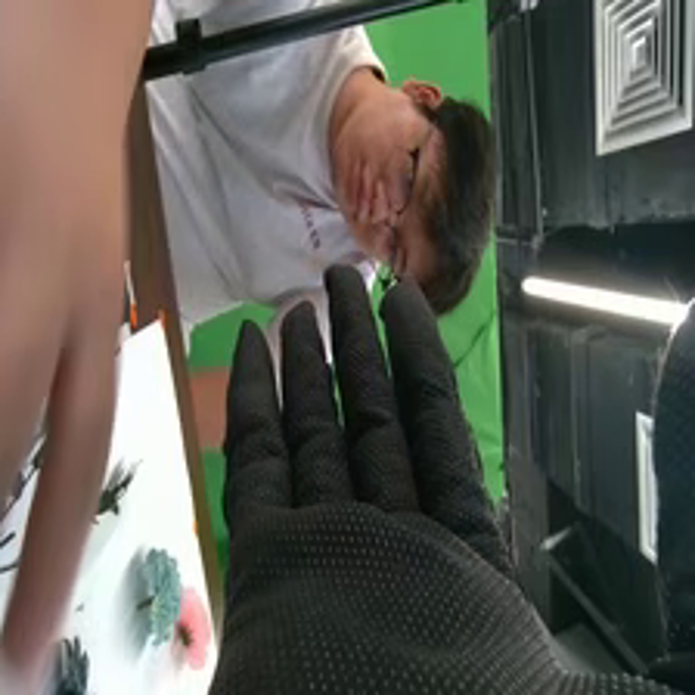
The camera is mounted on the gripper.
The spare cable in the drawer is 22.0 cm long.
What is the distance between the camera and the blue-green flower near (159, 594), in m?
It's roughly 0.29 metres from the lens.
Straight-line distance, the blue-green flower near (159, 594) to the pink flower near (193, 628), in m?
Straight line: 0.08 metres.
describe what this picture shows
A sideways view of a person in a white top leaning over a white table with artificial-looking flowers, with a hand in the foreground and a green backdrop behind.
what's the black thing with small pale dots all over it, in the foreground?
a gloved hand
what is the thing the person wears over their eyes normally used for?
Glasses are normally used to help someone see more clearly.
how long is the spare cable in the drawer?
22.0 cm
